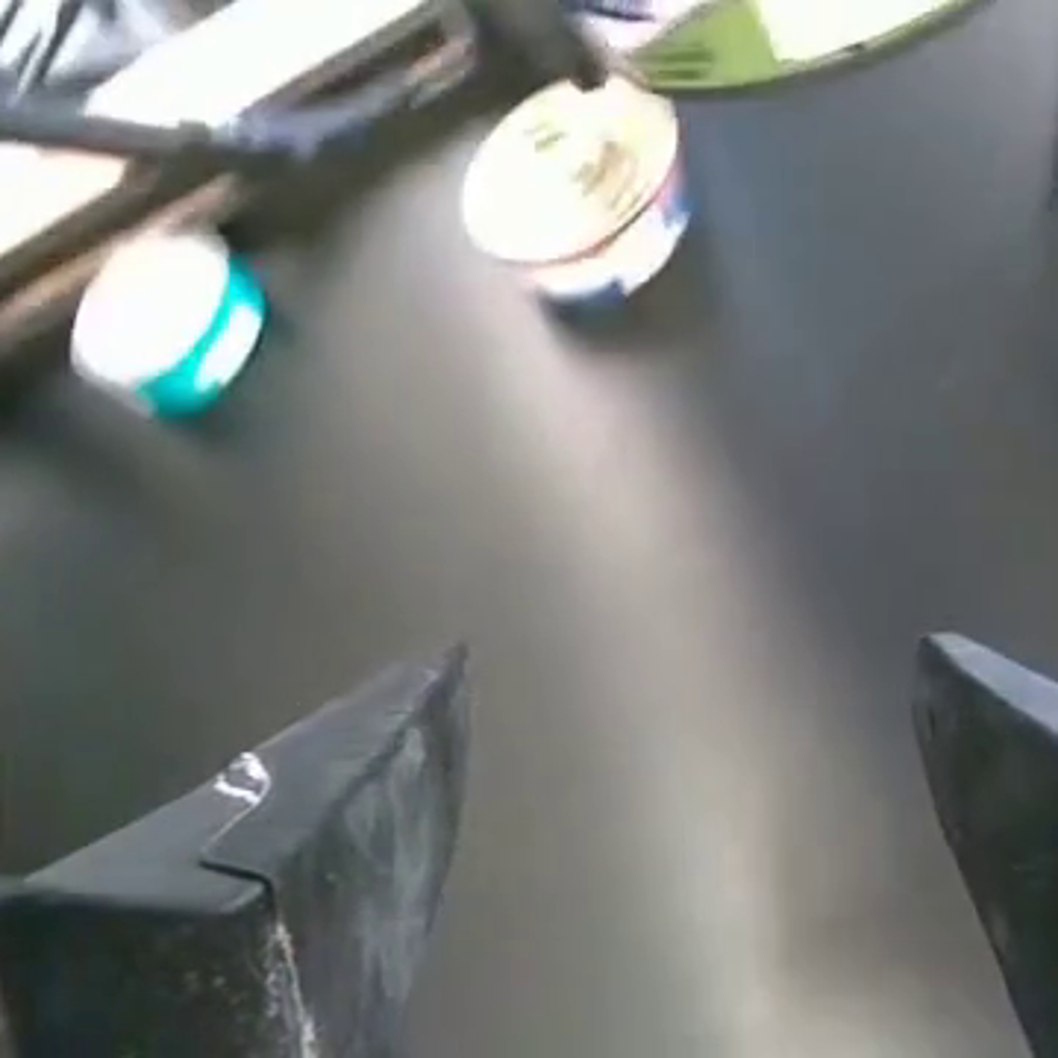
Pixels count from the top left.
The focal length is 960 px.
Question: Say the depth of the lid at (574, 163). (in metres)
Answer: 0.387 metres

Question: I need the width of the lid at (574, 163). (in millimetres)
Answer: 91 millimetres

